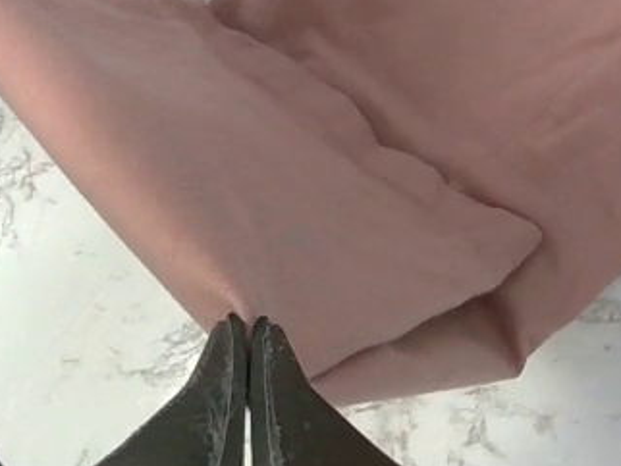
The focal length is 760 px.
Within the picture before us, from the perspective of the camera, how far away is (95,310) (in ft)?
1.365

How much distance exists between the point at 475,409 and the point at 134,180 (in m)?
0.219

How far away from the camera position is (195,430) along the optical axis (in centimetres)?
9.2

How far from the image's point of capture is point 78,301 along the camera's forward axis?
1.383 feet

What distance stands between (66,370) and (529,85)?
0.939 feet

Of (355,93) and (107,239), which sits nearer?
(355,93)

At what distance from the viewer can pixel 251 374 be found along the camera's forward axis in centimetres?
11.9

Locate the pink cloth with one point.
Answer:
[228,145]

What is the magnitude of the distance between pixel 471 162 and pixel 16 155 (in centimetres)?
27.6

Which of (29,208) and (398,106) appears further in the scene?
(29,208)

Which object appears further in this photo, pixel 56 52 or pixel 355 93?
pixel 355 93

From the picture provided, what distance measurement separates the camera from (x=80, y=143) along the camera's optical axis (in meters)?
0.179

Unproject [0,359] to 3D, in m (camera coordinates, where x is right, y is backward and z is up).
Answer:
(-0.185, -0.438, -0.076)

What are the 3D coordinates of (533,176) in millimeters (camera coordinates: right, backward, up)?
(93, -323, 24)

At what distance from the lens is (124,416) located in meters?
0.402

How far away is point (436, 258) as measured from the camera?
28.7 cm

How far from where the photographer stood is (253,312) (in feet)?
0.505

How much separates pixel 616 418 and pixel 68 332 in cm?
28.4
